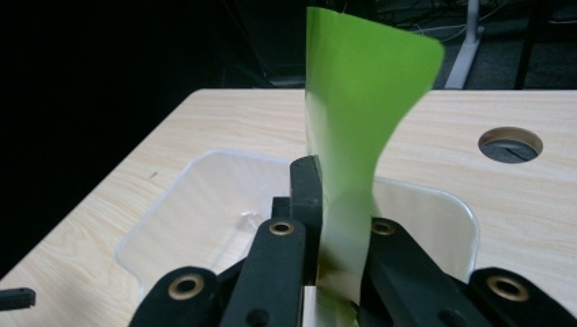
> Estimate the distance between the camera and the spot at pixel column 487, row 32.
148.7 cm
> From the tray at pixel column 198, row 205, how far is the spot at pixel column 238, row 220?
5.6 cm
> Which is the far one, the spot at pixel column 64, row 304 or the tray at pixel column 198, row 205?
the spot at pixel column 64, row 304
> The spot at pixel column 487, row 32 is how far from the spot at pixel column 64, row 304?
190.3 cm
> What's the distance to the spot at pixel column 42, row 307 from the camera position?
35.2 cm
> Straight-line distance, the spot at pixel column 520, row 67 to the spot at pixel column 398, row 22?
115.5 cm
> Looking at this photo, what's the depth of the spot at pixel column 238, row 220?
33.0 cm
